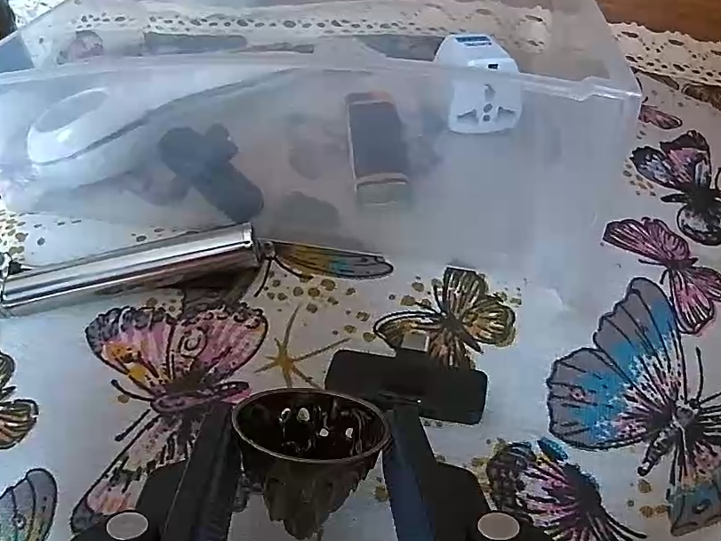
Query: Hey, how wide's the small dark metal cup at (308, 445) (centimetres)?
Result: 3.0
Query: Camera-to-small dark metal cup at (308, 445) range (centimetres)?
Result: 11.1
